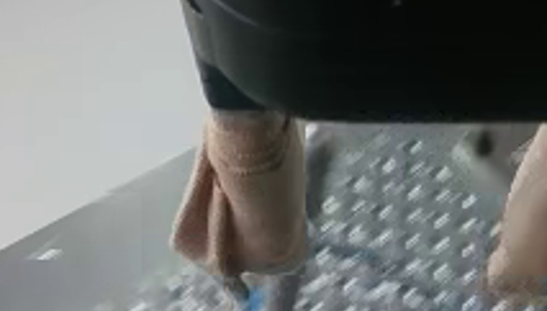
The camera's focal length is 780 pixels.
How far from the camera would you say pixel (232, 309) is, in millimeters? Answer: Approximately 344 millimeters.
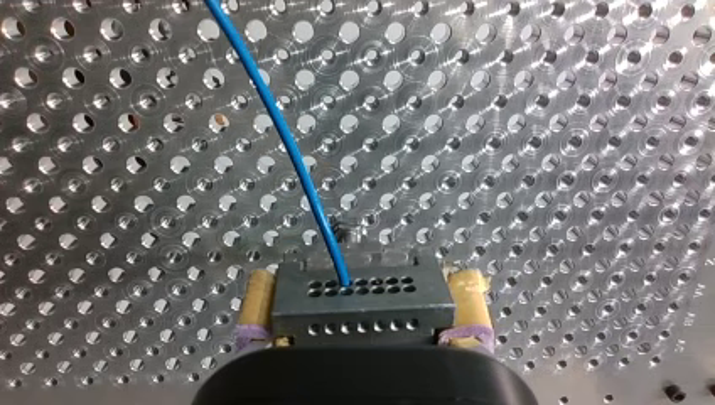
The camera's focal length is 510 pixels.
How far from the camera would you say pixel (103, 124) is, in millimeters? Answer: Approximately 230 millimeters.
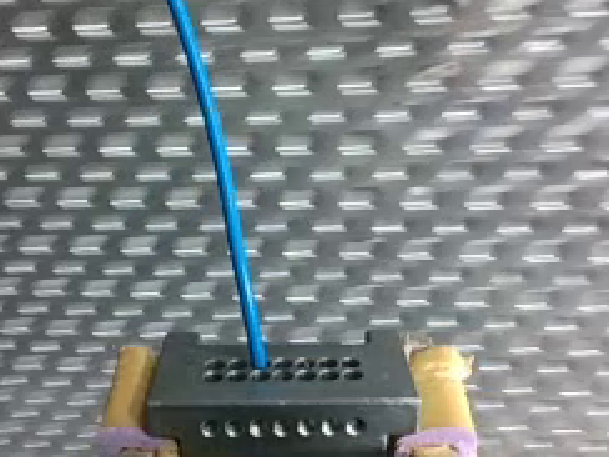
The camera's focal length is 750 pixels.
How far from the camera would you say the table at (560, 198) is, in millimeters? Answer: Approximately 238 millimeters.
